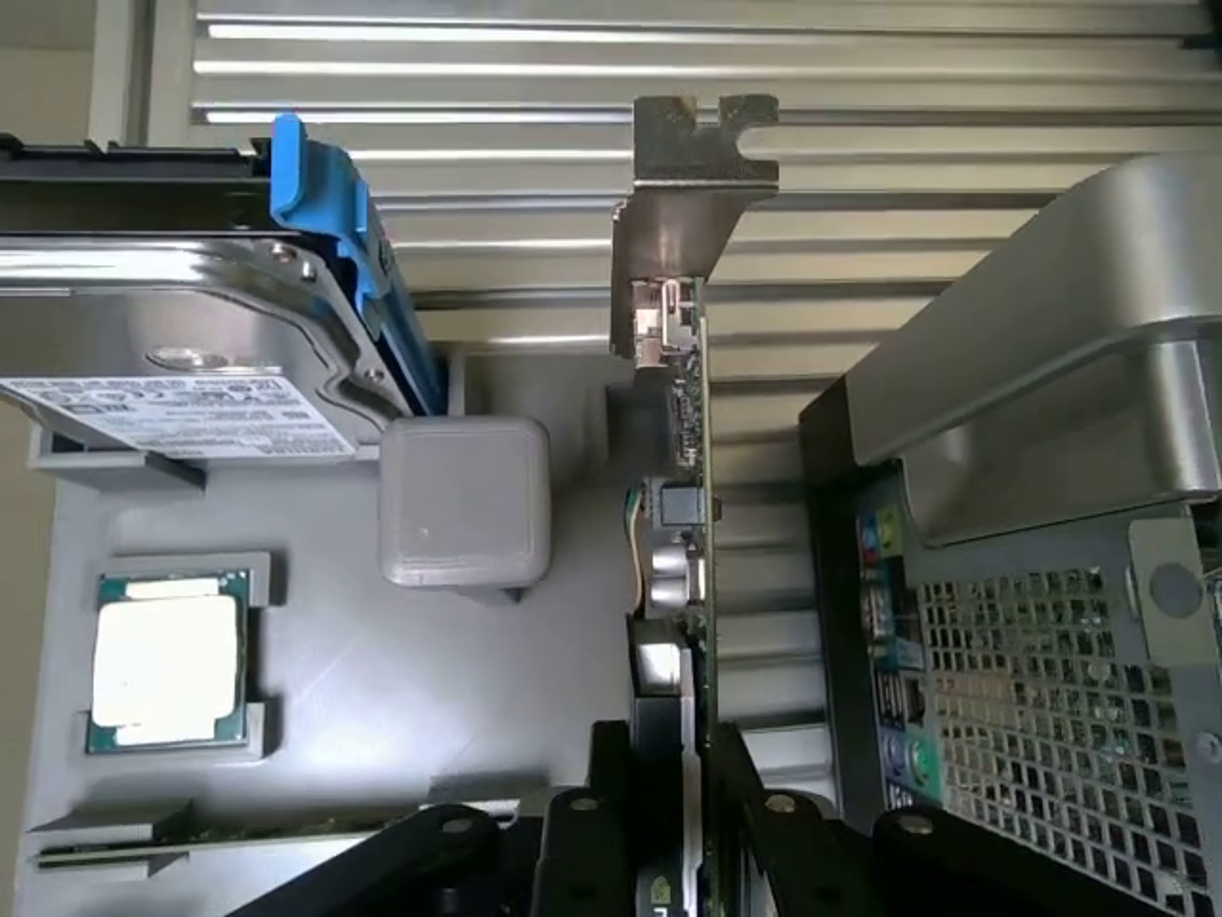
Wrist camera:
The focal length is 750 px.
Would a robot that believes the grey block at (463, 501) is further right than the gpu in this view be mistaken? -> Yes
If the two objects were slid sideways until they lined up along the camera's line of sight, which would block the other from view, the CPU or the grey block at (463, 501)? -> The grey block
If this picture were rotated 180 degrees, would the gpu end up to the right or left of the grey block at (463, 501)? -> Left
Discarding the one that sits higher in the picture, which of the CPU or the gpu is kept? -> The CPU
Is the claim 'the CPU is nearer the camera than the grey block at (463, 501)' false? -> Yes
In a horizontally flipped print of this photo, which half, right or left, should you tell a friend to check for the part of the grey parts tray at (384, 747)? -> Right
